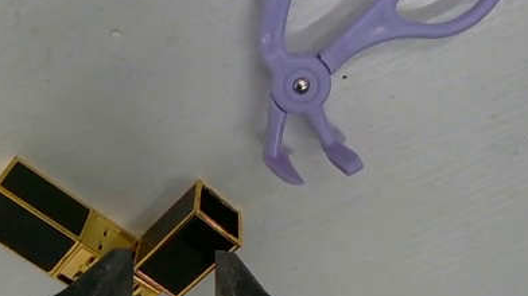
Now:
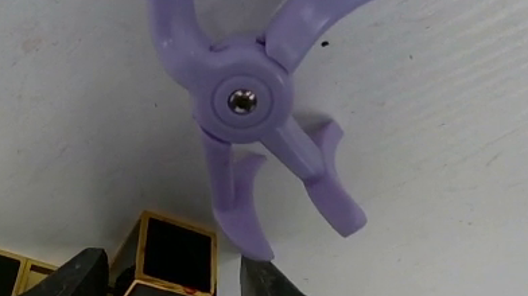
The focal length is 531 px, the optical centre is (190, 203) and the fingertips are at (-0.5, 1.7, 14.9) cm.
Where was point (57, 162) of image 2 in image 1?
[153, 127]
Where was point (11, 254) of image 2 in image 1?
[84, 204]
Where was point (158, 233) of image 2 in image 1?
[206, 194]
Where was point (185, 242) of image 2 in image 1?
[221, 207]
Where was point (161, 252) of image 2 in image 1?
[208, 205]
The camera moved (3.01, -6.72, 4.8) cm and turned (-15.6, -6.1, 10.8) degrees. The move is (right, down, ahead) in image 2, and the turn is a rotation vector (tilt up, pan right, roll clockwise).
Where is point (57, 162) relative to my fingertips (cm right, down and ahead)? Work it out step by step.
Match in image 1: (153, 127)
Lens distortion: small
With the camera's turn undone = (153, 127) rotated by (15.6, 6.1, -10.8) degrees = (180, -26)
Shift in y = -26 - 162 = -188 px
Pixels from centre = -26 - 203 = -229 px
Depth = (focal length × move down - pixels from centre × move ahead) / shift = (531 × (-6.72) - (-229) × 4.8) / (-188) = (-3568.32 - (-1099.2)) / (-188) = -2469.12 / (-188) = 13.1 cm
Right of the camera = (x - centre x) × depth / focal length = (57 - 190) × 13.1 / 531 = -3.3 cm
Down from the camera = (y - centre y) × depth / focal length = (162 - 203) × 13.1 / 531 = -1.0 cm
From the fingertips = (right, down, depth) - fingertips = (-3.3, -1.0, 13.1) - (-0.5, 1.7, 14.9) = (-2.8, -2.7, -1.8) cm
Would the fingertips close on that exact spot? no
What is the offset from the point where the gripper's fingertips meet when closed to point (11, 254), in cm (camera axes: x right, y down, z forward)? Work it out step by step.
Match in image 1: (84, 204)
Lens distortion: small
With the camera's turn undone = (84, 204) rotated by (15.6, 6.1, -10.8) degrees = (128, 73)
Shift in y = 73 - 254 = -181 px
Pixels from centre = 73 - 203 = -130 px
Depth = (focal length × move down - pixels from centre × move ahead) / shift = (531 × (-6.72) - (-130) × 4.8) / (-181) = (-3568.32 - (-624)) / (-181) = -2944.32 / (-181) = 16.3 cm
Right of the camera = (x - centre x) × depth / focal length = (11 - 190) × 16.3 / 531 = -5.5 cm
Down from the camera = (y - centre y) × depth / focal length = (254 - 203) × 16.3 / 531 = 1.6 cm
From the fingertips = (right, down, depth) - fingertips = (-5.5, 1.6, 16.3) - (-0.5, 1.7, 14.9) = (-5.0, -0.1, 1.4) cm
Would the fingertips close on that exact spot? maybe
